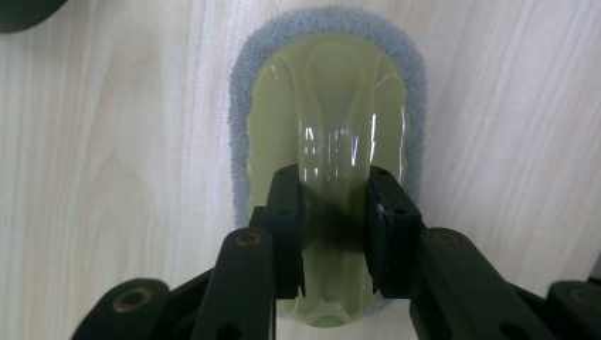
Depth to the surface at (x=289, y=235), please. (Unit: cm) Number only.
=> 7.5
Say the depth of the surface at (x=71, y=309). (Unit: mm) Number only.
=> 165
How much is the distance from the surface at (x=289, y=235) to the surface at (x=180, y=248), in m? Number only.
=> 0.106
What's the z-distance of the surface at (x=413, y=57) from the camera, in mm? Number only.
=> 139
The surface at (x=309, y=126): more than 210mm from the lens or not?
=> no
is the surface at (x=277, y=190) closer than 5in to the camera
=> yes
